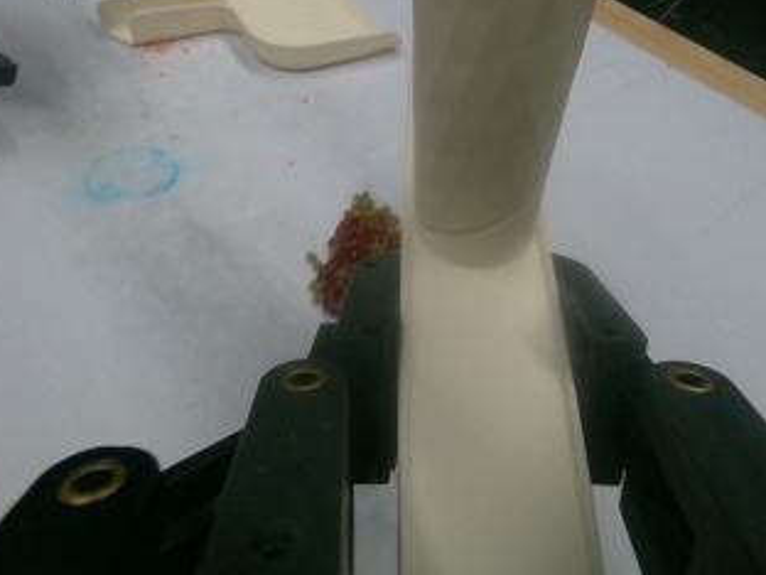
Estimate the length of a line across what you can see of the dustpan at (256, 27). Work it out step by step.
Real size ≈ 19.6 cm
Opposite edges: (101, 27), (381, 27)
Apparent size = 381 - 101 = 280 px
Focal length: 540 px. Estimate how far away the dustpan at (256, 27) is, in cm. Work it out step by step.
Distance = focal length * real size / apparent size = 540 * 19.6 / 280 = 37.8 cm
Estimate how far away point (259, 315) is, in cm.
24.3
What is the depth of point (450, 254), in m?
0.10
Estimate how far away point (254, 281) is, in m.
0.26
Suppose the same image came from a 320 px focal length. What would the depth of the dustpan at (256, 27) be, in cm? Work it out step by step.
Distance = focal length * real size / apparent size = 320 * 19.6 / 280 = 22.4 cm
